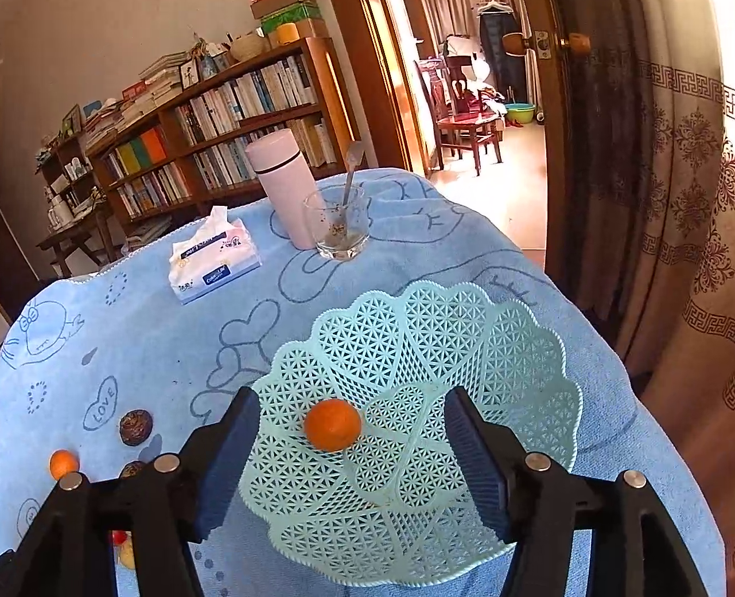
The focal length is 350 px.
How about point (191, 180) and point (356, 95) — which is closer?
point (356, 95)

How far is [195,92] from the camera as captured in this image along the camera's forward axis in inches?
47.56

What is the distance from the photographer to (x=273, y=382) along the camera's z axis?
249mm

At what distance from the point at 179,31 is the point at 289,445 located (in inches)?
71.21

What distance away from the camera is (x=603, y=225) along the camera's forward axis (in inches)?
34.86

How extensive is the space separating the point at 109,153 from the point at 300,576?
2.356 meters

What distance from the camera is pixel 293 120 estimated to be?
1245mm

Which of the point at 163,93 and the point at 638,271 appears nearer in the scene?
the point at 638,271

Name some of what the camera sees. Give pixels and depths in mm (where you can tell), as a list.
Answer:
- lattice basket [514,342]: 227 mm
- glass [336,227]
- small orange [333,425]: 224 mm
- pink flask [282,187]: 412 mm

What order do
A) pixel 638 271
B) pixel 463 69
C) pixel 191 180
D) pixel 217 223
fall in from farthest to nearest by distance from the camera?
pixel 463 69 → pixel 191 180 → pixel 638 271 → pixel 217 223

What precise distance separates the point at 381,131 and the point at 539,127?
297.7 centimetres

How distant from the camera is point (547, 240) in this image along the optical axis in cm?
72.6

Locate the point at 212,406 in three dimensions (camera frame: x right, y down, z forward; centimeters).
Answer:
(-14.5, 10.2, 29.7)

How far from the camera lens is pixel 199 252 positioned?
440 millimetres

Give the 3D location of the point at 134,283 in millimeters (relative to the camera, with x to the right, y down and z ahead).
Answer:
(-400, -27, 513)

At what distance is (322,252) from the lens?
45.1 centimetres

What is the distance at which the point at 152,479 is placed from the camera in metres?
0.062

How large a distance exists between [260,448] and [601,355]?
9.84 inches
